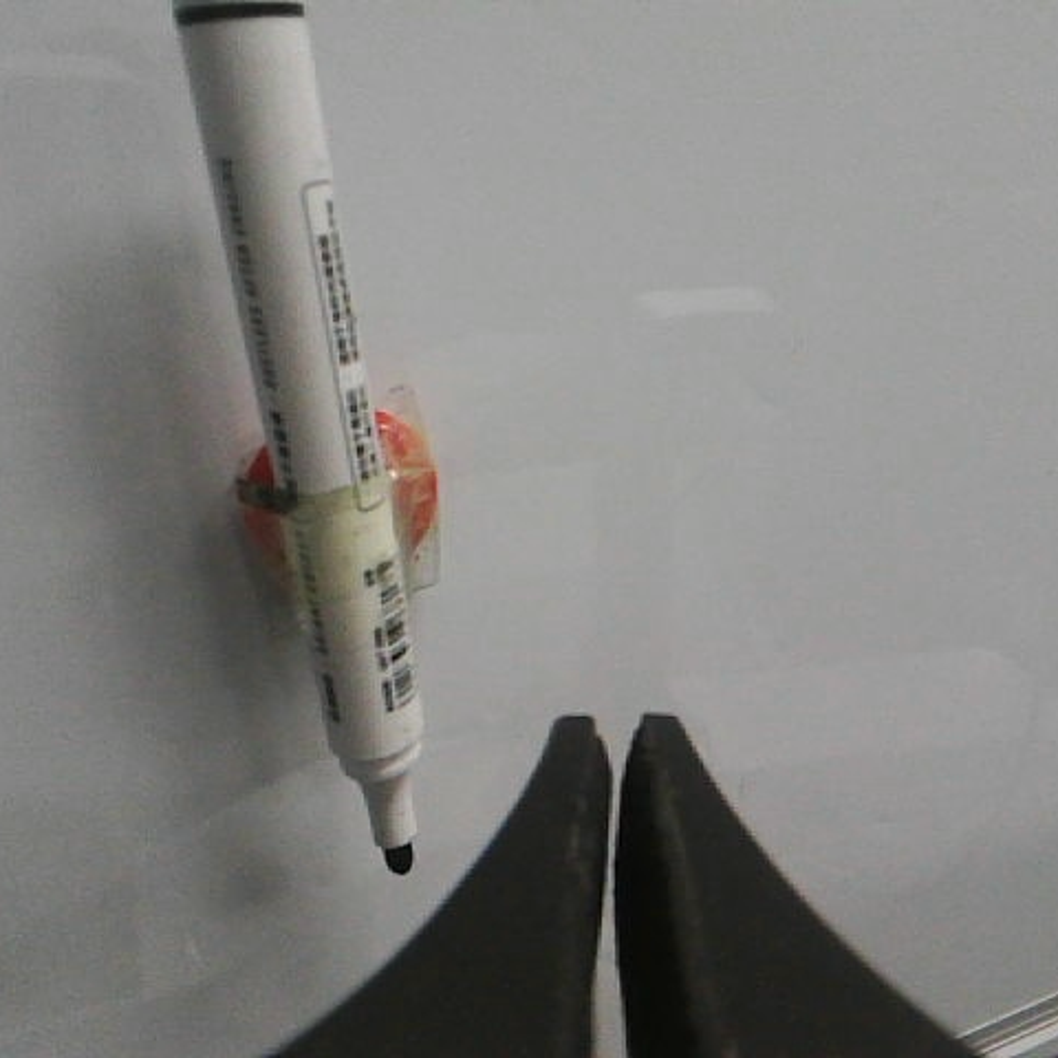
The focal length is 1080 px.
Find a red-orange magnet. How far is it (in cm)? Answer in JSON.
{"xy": [419, 494], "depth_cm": 17.3}
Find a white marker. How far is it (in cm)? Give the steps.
Pixel: (307, 419)
Opposite edges: (268, 441), (374, 420)
Span in pixels = √((374 − 268)² + (441 − 420)²) = 108 px
Real span ≈ 1.4 cm
Depth = focal length × real span / span in pixels = 1080 × 1.4 / 108 = 14.0 cm
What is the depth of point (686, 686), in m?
0.224
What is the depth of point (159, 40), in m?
0.155
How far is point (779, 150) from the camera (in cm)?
20.2
